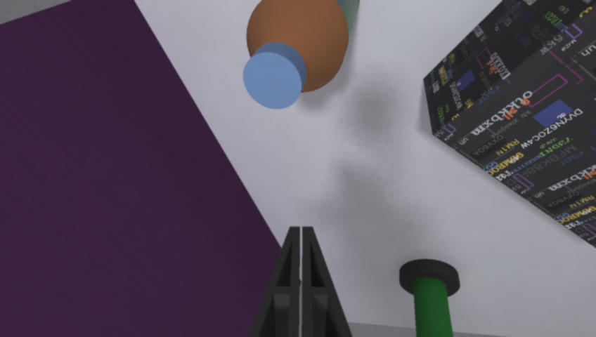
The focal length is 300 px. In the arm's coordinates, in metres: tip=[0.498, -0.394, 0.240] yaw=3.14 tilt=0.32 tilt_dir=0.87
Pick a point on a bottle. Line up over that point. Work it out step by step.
Bottle: pixel (295, 48)
Going straight down, the gripper lands at: (357, 27)
Offset right in the picture ≈ -0.023 m
Offset up in the picture ≈ 0.031 m, ignoring height (the point only appears below the landing spot because of the viewpoint)
Picture right, in the arm's axes = (cos(yaw), sin(yaw)) = (cos(3.14), sin(3.14)) = (-1.000, 0.002)
Picture up, in the arm's axes = (-sin(yaw), cos(yaw)) = (-0.002, -1.000)
Move = offset right · picture right + offset up · picture up = -0.023 · (-1.000, 0.002) + 0.031 · (-0.002, -1.000) = (0.023, -0.031) m
Goal = tip + move = (0.498, -0.394) + (0.023, -0.031) = (0.521, -0.425) m
Length of the move = √(0.023² + (-0.031)²) = 0.039 m
Lined up before moving (within 0.02 m)? 0.039 ≥ 0.02, so no
